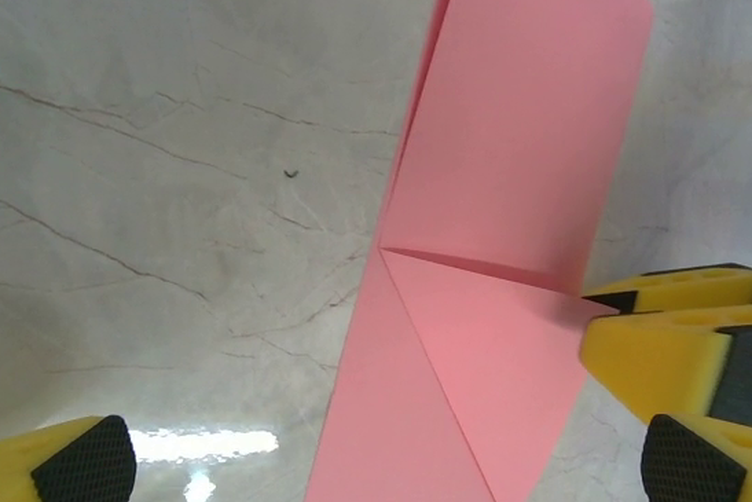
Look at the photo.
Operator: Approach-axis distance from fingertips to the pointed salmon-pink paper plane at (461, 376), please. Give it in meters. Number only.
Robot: 0.069
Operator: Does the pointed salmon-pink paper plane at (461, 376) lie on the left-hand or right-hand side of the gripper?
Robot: right
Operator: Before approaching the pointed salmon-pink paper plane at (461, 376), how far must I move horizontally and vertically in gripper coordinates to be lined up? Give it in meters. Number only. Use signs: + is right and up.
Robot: 0.025, -0.043
